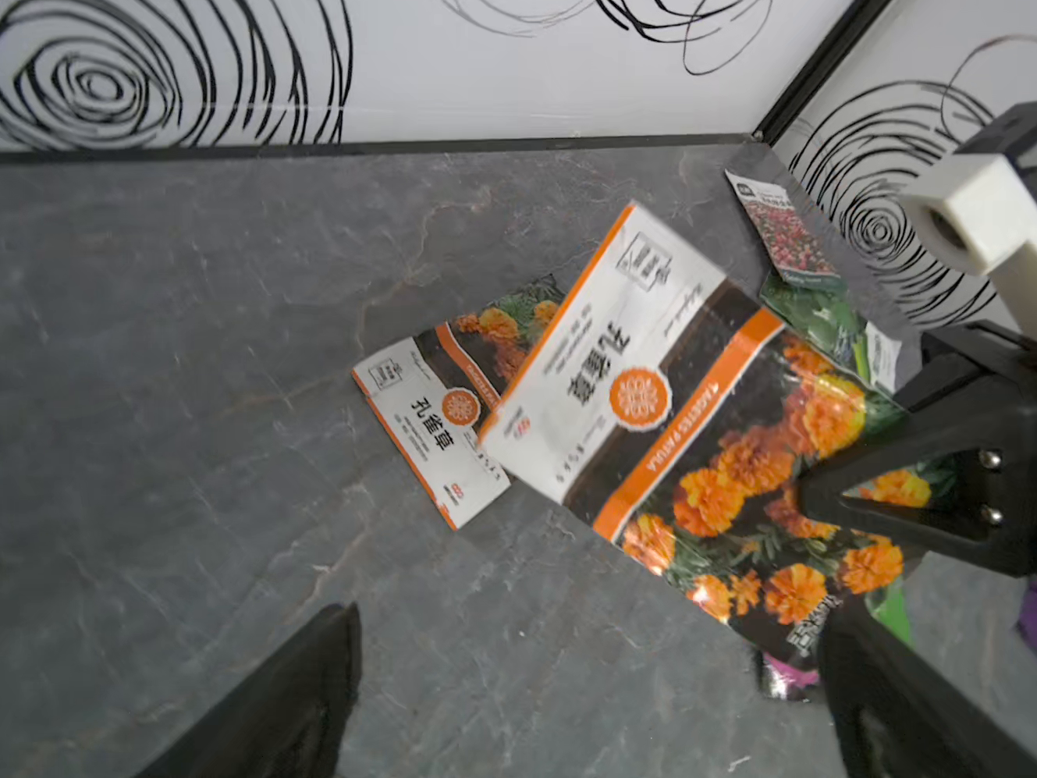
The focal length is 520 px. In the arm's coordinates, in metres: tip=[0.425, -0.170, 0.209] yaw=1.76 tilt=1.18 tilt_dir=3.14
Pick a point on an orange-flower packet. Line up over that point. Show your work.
Orange-flower packet: at (663, 418)
Spot straight below the gripper: (398, 710)
Offset right in the picture ~ 0.059 m
Offset up in the picture ~ 0.079 m
Picture right, in the arm's axes = (cos(yaw), sin(yaw)) = (cos(1.76), sin(1.76)) = (-0.188, 0.982)
Picture up, in the arm's axes = (-sin(yaw), cos(yaw)) = (-0.982, -0.188)
Move = offset right * picture right + offset up * picture up = 0.059 * (-0.188, 0.982) + 0.079 * (-0.982, -0.188) = (-0.089, 0.043) m
New position = tip + move = (0.425, -0.170) + (-0.089, 0.043) = (0.336, -0.127) m
Length of the move = sqrt((-0.089)**2 + 0.043**2) = 0.099 m
Lined up before moving (within 0.02 m)? 0.099 >= 0.02, so no
